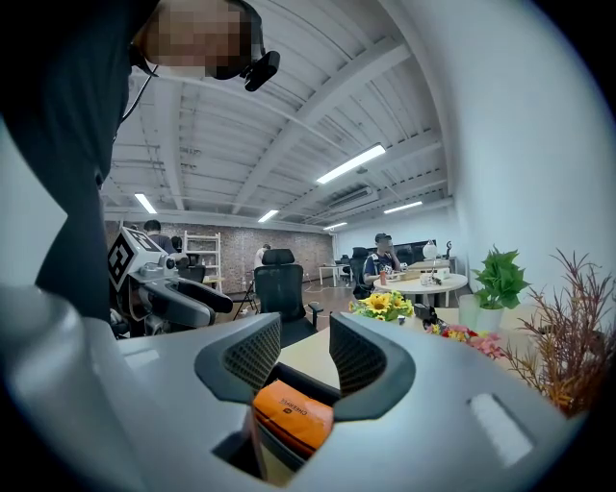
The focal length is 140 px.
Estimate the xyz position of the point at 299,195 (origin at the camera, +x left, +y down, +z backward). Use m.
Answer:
(0.229, -1.450, -4.223)

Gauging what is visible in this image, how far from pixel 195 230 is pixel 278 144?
3.924m

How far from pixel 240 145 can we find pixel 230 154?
0.292 metres

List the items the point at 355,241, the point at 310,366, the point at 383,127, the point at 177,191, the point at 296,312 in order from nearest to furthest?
the point at 310,366, the point at 296,312, the point at 383,127, the point at 177,191, the point at 355,241

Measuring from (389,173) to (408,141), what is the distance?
1.330m

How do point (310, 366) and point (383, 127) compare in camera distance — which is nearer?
point (310, 366)

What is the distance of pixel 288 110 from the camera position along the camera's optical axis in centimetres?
150.7

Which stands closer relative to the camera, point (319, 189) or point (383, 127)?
point (383, 127)

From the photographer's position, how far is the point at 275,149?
199.2 cm

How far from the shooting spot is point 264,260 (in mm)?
1524

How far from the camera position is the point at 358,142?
2268mm

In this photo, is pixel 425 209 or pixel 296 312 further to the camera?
pixel 425 209

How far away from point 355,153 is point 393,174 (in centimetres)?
153.2

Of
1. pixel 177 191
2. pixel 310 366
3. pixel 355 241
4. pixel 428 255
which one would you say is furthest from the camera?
pixel 355 241

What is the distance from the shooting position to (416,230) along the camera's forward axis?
432.0 centimetres

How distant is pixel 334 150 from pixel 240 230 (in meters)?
3.954

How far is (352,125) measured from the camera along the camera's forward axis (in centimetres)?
188.6

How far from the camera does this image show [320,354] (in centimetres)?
41.8

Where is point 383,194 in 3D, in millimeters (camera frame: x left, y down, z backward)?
(-2351, -1523, -4060)

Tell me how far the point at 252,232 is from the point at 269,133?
3.700m

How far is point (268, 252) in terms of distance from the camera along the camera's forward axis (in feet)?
5.129

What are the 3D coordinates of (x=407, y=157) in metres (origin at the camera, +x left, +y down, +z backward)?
(-1.810, -1.570, -2.085)

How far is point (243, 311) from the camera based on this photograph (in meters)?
2.834
